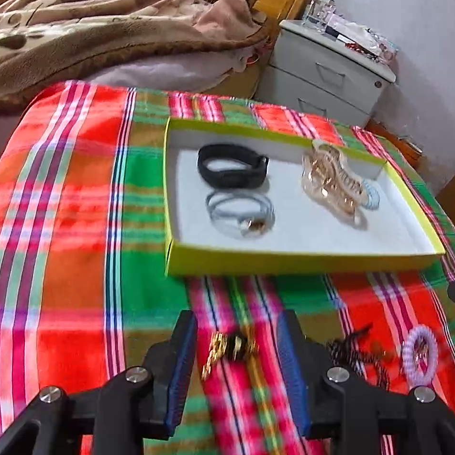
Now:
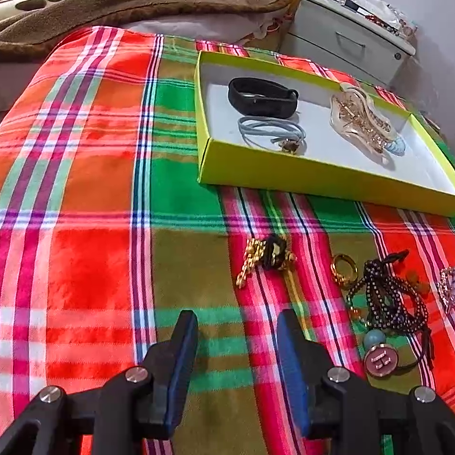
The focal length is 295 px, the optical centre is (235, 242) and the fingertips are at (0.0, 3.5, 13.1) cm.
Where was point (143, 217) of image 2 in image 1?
[116, 316]
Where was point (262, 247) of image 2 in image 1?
[224, 342]
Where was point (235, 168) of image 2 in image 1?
[200, 263]
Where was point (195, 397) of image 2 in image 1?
out of view
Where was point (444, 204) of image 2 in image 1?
[416, 262]
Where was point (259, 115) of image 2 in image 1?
[228, 186]
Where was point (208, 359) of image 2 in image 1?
[179, 443]
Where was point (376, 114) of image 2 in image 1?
[349, 173]
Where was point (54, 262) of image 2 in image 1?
[41, 361]
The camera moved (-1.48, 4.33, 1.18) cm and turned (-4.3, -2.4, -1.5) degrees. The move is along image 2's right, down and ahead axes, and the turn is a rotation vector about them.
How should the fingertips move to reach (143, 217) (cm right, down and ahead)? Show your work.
In image 1: (116, 316)
Lens distortion: too large to triangulate
Depth ≈ 15.4 cm
Right of the camera ≈ -5.0 cm
Down from the camera ≈ -1.4 cm
Offset = (right, down, depth) - fingertips = (-5.0, -1.4, 15.4) - (0.0, 3.5, 13.1) = (-5.0, -4.9, 2.3) cm
Between the fingers? no
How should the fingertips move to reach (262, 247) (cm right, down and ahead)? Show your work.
In image 1: (224, 342)
Lens distortion: small
Without the rotation = (224, 342) rotated by (4.3, 2.4, 1.5) degrees = (234, 318)
Parallax in y = 318 - 247 = 71 px
Pixels from centre = 318 - 242 = 76 px
Depth = (focal length · move down - pixels from centre · move ahead) / parallax = (295 · 4.33 - 76 · 1.18) / 71 = (1277.35 - 89.68) / 71 = 1187.67 / 71 = 16.7 cm
Right of the camera = (x - centre x) · depth / focal length = (262 - 235) · 16.7 / 295 = 1.5 cm
Down from the camera = (y - centre y) · depth / focal length = (247 - 242) · 16.7 / 295 = 0.3 cm
Offset = (right, down, depth) - fingertips = (1.5, 0.3, 16.7) - (0.0, 3.5, 13.1) = (1.5, -3.2, 3.6) cm
Between the fingers? no
